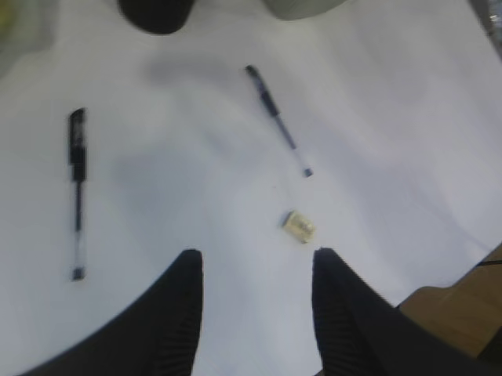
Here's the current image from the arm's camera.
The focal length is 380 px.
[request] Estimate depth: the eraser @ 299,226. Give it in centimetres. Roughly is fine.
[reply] 42 centimetres.
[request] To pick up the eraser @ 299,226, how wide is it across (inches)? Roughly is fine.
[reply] 1 inch.
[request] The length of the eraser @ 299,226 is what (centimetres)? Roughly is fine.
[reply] 4 centimetres.
